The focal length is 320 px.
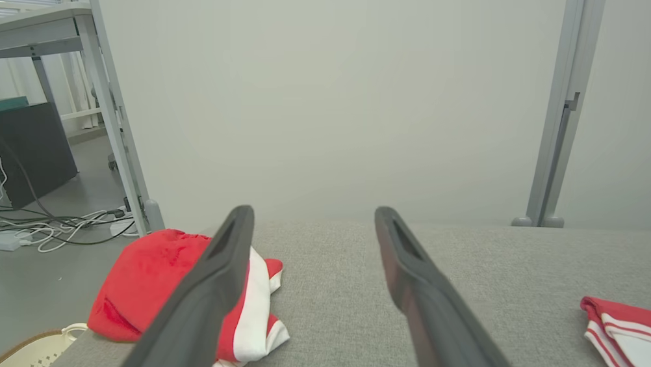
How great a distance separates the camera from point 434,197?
0.711m

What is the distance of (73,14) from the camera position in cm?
84.7

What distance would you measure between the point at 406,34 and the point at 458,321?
2.105ft

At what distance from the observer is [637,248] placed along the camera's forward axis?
0.352 meters

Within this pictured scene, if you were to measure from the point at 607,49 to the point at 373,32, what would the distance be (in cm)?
42.3

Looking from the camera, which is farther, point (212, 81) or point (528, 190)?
point (212, 81)

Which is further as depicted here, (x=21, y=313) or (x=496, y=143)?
(x=21, y=313)

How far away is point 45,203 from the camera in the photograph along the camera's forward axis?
4.991 ft

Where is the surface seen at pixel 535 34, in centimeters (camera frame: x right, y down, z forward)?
(37.7, -26.7, 56.7)

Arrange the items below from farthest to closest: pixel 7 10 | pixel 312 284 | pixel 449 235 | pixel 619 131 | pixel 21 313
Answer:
pixel 7 10 → pixel 21 313 → pixel 619 131 → pixel 449 235 → pixel 312 284

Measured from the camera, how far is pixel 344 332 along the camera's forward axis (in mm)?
264

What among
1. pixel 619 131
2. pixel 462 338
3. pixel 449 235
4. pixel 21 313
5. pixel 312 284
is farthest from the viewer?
pixel 21 313

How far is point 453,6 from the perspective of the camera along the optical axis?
0.578 metres

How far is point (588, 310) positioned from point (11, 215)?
6.753 ft

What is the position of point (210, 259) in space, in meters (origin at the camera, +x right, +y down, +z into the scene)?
(-0.030, 0.020, 0.080)

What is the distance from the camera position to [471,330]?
62mm

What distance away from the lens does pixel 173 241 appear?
34.9 cm

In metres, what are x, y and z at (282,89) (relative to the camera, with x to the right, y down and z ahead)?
(-0.092, -0.204, 0.698)

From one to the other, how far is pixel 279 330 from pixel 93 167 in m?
2.361

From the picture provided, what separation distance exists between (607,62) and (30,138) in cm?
221.7

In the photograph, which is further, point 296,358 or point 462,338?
point 296,358

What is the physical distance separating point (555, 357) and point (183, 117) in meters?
0.810

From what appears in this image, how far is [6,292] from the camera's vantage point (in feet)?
2.979
